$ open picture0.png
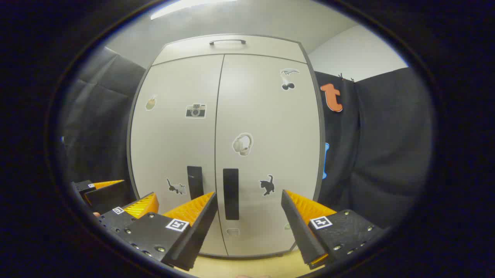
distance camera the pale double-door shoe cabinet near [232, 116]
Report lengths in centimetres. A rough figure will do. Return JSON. {"value_cm": 20}
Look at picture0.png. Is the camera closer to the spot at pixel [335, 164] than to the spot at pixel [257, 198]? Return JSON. {"value": false}
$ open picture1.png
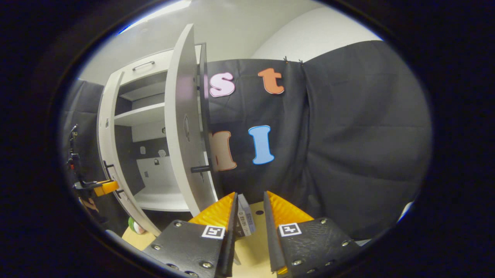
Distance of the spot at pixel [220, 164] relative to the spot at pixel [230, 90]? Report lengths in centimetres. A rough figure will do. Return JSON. {"value_cm": 37}
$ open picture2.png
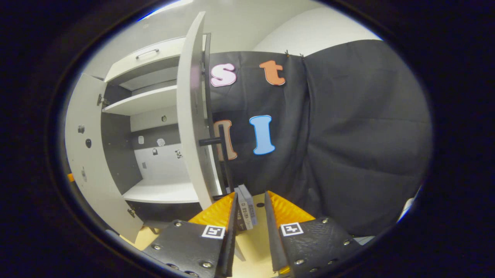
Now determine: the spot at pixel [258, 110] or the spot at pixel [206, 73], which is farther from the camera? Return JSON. {"value": "spot at pixel [258, 110]"}
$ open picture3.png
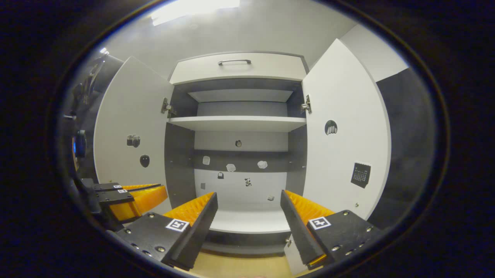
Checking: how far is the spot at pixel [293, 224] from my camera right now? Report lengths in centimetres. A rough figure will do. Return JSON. {"value_cm": 8}
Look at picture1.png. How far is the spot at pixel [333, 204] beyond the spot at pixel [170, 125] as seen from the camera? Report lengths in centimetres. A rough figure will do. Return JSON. {"value_cm": 32}
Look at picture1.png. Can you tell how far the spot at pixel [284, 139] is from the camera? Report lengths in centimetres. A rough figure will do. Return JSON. {"value_cm": 53}
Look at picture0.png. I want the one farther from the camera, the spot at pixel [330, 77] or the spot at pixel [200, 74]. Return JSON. {"value": "spot at pixel [330, 77]"}
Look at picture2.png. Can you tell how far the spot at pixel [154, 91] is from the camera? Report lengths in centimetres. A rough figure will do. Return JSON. {"value_cm": 21}
